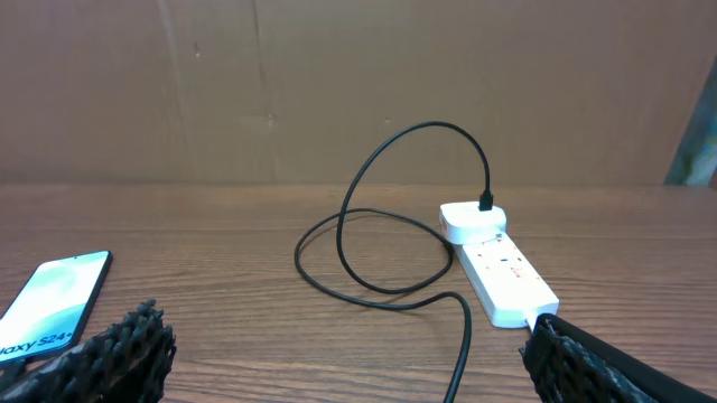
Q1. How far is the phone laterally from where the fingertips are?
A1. 300mm left

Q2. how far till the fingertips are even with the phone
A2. 196mm

